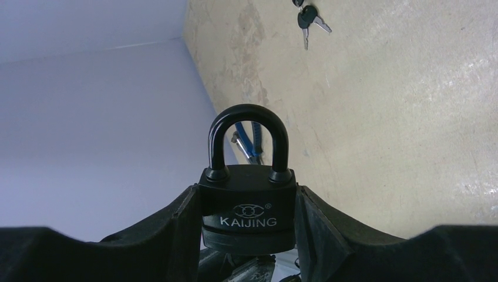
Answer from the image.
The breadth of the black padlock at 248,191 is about 5 cm.
